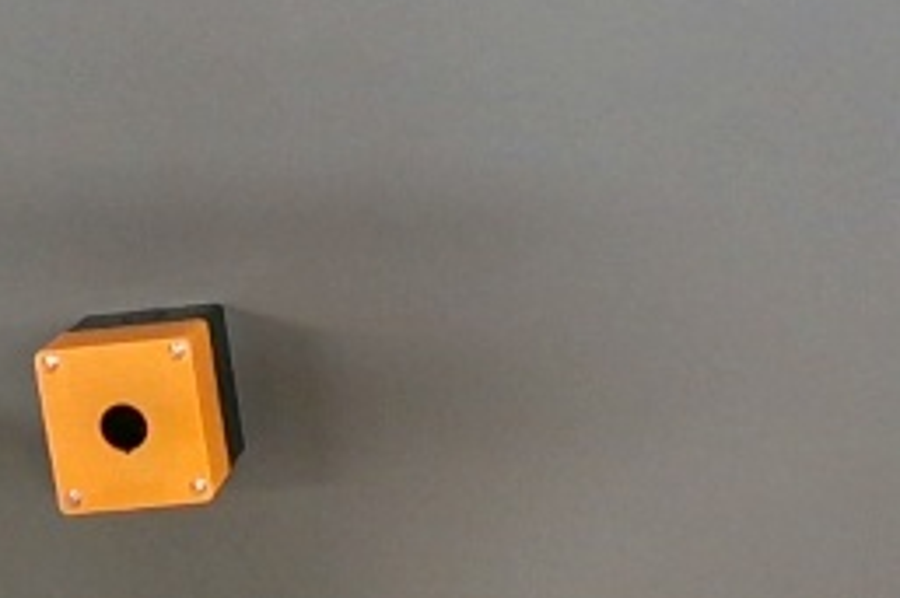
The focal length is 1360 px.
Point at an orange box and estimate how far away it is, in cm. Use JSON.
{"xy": [141, 400], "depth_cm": 60.6}
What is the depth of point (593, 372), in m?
0.67
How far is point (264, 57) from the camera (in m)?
0.65
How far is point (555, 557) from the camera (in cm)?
68.0
